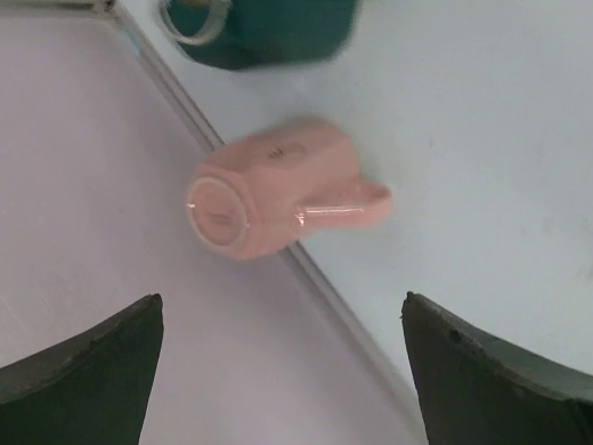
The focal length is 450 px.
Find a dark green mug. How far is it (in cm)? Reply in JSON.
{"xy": [233, 19], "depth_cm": 21.5}
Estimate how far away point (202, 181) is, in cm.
26.6
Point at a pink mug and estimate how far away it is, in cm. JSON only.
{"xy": [283, 183], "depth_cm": 26.5}
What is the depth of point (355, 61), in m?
0.298
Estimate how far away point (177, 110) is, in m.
0.416
